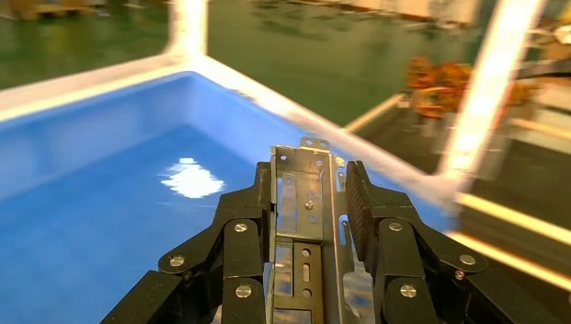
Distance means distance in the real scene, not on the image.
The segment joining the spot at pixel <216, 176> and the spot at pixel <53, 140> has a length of 0.167 m.
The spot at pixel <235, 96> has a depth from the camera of 0.473 m.
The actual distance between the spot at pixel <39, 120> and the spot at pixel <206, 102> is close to 0.185 m.
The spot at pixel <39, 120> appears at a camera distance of 0.382 m.
